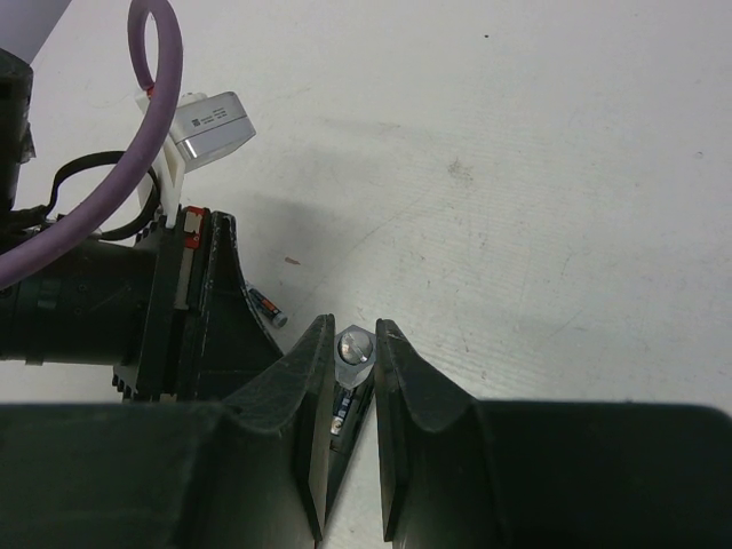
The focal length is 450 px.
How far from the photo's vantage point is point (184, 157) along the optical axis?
0.205 m

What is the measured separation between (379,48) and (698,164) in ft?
0.783

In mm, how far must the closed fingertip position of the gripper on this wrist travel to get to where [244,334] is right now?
95

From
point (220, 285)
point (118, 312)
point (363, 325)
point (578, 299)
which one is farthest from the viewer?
point (363, 325)

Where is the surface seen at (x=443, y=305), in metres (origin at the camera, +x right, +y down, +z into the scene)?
(0.048, 0.020, 0.275)

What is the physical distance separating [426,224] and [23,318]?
218 millimetres

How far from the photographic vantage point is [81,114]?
427 millimetres

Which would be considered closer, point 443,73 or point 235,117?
point 235,117

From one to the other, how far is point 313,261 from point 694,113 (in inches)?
10.14

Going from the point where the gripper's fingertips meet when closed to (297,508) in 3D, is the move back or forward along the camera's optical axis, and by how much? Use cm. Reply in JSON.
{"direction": "back", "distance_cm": 8.4}

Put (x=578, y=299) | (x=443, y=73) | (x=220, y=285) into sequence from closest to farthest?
(x=220, y=285) → (x=578, y=299) → (x=443, y=73)

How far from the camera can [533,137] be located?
29.8cm

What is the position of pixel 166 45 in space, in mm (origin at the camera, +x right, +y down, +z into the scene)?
(-60, -70, 136)

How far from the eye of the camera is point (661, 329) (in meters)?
0.240

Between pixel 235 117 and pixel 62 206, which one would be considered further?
pixel 62 206

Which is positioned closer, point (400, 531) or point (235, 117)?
point (400, 531)

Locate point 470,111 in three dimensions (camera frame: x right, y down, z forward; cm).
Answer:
(7.6, -11.4, 31.7)

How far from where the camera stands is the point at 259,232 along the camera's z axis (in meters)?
0.328

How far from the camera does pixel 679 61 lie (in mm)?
290

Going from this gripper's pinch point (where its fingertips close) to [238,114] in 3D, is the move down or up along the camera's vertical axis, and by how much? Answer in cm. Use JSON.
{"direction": "up", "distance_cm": 9.7}

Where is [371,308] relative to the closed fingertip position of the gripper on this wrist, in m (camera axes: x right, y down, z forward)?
(0.008, 0.004, 0.137)

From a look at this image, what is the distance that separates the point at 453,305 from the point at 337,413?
93mm

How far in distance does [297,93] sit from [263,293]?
17.0 centimetres

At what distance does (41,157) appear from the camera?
1.380ft

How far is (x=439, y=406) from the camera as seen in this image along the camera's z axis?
3.06 inches

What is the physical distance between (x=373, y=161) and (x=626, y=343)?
0.647 ft

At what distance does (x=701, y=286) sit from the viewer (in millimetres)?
242
